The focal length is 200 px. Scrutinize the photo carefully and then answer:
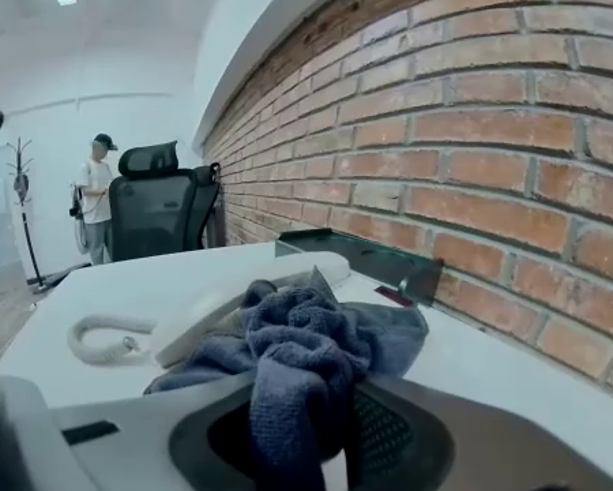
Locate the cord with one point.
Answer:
(105, 333)

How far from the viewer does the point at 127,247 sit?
0.850 meters

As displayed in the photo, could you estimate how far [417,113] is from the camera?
281 millimetres

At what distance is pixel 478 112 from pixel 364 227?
271 millimetres

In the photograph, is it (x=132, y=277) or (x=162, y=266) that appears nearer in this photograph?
(x=132, y=277)

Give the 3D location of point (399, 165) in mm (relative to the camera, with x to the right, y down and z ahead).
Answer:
(156, -138, 323)

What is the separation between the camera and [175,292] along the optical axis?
30.3 centimetres

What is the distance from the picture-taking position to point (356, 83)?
37.4cm

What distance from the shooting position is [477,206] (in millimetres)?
226

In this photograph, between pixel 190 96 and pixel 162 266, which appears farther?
pixel 190 96

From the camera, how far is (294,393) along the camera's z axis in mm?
64

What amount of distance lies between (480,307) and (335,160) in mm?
399

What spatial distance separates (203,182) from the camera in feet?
4.759

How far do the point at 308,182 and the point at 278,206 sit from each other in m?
0.194

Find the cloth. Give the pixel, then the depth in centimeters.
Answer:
(297, 356), 7.8 centimeters

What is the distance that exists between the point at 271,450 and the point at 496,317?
1.016 ft

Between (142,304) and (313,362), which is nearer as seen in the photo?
(313,362)

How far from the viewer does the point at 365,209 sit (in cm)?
39.5

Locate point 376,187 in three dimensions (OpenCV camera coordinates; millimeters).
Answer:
(129, -110, 369)
